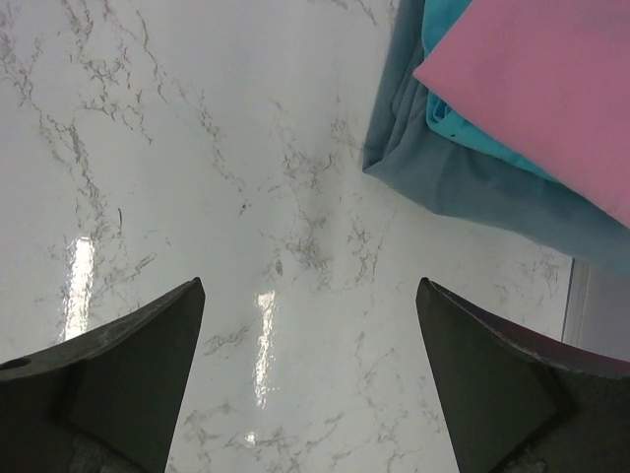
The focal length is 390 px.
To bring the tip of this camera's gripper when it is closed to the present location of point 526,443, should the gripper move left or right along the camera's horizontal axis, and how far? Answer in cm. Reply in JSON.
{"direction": "right", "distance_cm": 4.4}

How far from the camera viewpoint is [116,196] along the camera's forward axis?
28.6cm

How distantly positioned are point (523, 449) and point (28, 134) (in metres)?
0.337

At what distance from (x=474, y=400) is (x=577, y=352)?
2.9 cm

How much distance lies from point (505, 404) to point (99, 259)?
0.286m

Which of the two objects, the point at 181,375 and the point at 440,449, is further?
the point at 440,449

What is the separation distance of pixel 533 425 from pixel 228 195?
26.3 centimetres

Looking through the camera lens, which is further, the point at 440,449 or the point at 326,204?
the point at 440,449

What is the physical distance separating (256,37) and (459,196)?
20.2cm

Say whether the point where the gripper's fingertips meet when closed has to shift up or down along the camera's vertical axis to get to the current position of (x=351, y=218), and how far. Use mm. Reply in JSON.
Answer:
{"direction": "up", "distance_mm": 37}

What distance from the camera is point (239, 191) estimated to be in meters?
0.304

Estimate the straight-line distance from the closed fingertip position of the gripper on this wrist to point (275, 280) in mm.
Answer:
165

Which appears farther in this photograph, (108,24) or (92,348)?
(108,24)

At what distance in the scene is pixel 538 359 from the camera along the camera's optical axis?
0.249 ft

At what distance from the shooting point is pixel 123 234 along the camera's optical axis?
28.8 cm

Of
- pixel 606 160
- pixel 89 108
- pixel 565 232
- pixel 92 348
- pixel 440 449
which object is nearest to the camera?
pixel 92 348

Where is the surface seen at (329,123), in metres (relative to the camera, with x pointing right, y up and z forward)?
(0.013, 0.093, 0.315)

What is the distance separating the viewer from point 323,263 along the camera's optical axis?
31.8cm

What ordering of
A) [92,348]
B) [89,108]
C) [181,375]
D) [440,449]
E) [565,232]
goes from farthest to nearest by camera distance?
[440,449]
[565,232]
[89,108]
[181,375]
[92,348]

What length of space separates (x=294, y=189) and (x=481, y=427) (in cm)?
24.0

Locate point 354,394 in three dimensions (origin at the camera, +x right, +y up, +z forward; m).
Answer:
(0.036, -0.134, 0.328)

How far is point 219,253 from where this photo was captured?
0.991 feet

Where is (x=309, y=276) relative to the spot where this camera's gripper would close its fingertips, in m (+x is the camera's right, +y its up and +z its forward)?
(-0.001, -0.011, 0.167)

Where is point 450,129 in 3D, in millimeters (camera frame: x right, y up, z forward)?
(95, 75, 266)

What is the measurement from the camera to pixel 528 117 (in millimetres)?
243

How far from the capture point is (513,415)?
0.080 metres

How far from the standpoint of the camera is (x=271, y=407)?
31.4 cm
